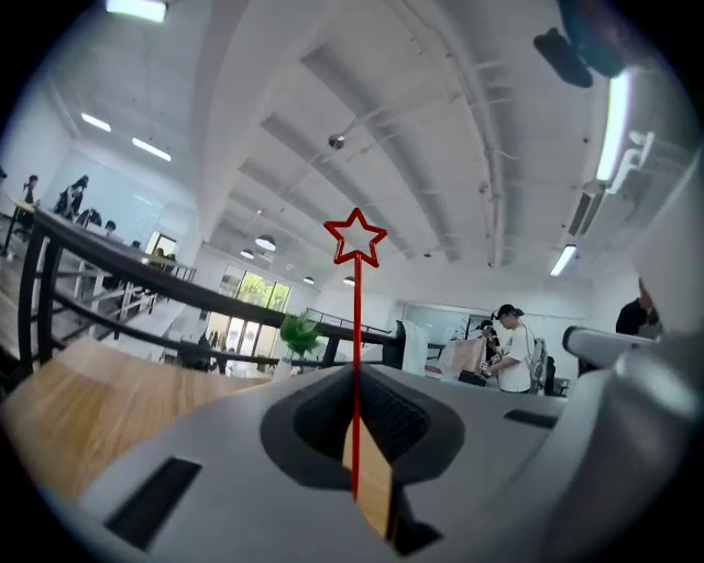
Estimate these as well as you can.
- At which pixel can you see a stick, and how far away, in feet?
- (354, 239), 18 ft
